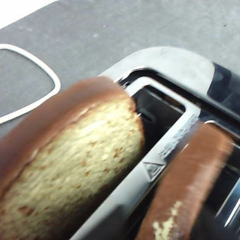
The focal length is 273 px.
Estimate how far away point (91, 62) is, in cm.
46.8
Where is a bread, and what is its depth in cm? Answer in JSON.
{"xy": [182, 181], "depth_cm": 10.9}
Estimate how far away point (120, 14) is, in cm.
54.9
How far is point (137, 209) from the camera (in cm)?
15.3
